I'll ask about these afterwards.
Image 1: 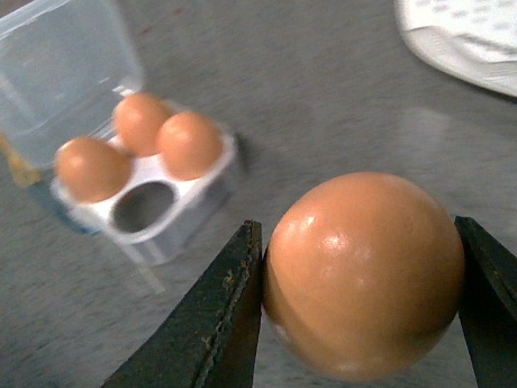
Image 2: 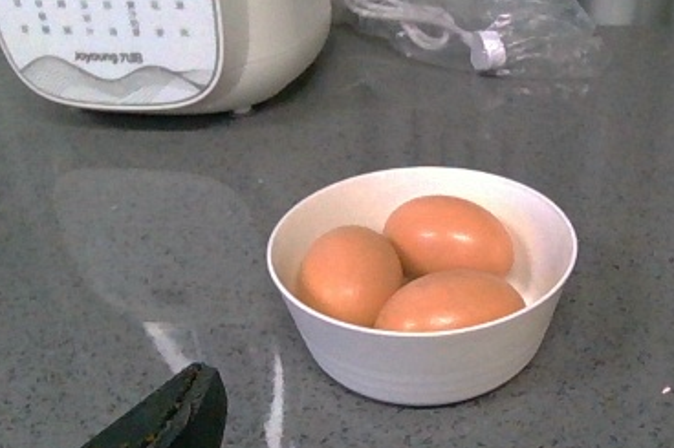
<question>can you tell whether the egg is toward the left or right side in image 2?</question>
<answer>right</answer>
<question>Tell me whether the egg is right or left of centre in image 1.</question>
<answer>right</answer>
